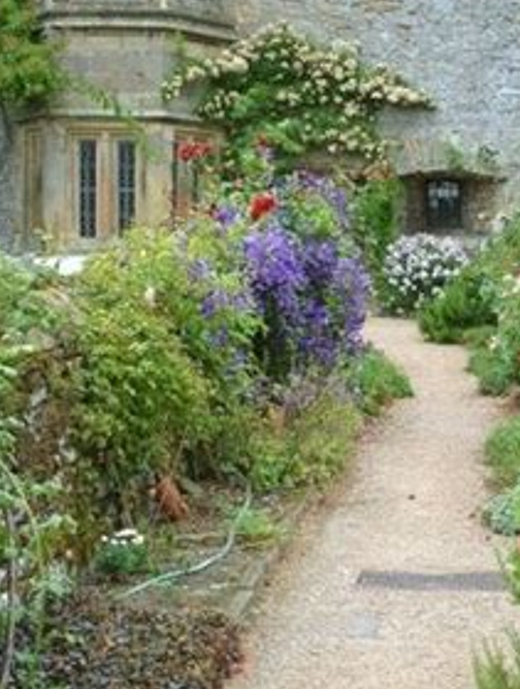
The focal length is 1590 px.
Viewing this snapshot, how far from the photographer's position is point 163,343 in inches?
284

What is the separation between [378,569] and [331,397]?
3.35 metres

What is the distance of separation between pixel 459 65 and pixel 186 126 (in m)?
3.50

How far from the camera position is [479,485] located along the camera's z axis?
8852mm

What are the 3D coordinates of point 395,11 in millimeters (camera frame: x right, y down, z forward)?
(1666, -4119, 19481)

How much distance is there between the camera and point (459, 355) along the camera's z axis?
14862 mm

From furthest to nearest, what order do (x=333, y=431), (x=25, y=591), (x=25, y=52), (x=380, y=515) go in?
(x=25, y=52)
(x=333, y=431)
(x=380, y=515)
(x=25, y=591)

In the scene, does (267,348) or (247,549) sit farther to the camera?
(267,348)

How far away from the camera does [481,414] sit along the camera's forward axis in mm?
11307

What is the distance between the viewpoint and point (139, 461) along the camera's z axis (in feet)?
23.1

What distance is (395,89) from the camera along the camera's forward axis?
63.0ft

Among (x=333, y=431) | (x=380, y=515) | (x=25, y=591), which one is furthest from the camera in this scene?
(x=333, y=431)

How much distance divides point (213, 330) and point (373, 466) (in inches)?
68.4

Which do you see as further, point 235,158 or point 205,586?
point 235,158

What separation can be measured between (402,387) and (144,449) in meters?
5.31

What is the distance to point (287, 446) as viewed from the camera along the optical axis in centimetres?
892

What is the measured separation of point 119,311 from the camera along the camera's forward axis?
7.07 m

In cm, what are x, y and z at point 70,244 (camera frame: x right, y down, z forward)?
(-217, -115, 1848)

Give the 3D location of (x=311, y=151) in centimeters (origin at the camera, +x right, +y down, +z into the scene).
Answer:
(63, -236, 1940)

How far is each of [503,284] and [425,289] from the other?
3.92 metres

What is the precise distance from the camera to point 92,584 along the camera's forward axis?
247 inches

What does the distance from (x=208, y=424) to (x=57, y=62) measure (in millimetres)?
11616

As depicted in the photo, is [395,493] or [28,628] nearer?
[28,628]
